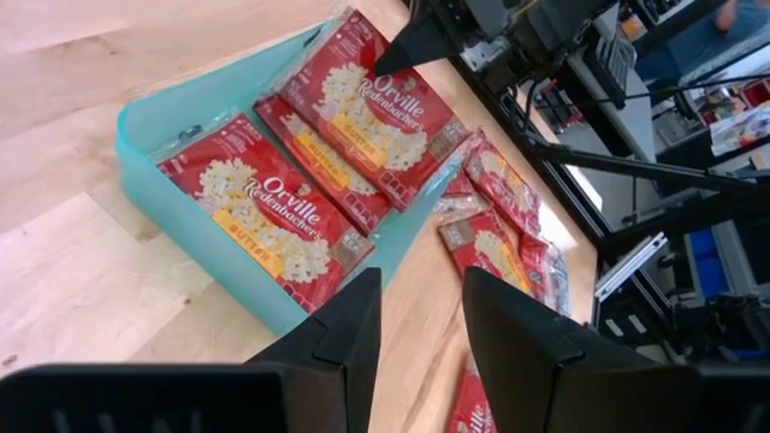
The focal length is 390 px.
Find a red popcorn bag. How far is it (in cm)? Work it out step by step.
Location: (356, 197)
Opposite edges: (261, 101), (380, 220)
Span in the image = sqrt((380 - 261)**2 + (220 - 101)**2) = 168 px
True span ~ 14.5 cm
Depth = focal length * true span / span in the image = 390 * 14.5 / 168 = 33.7 cm
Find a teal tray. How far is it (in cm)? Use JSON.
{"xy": [190, 102], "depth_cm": 25.7}
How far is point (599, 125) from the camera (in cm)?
94.2
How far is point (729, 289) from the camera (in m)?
2.35
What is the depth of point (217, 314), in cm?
25.8
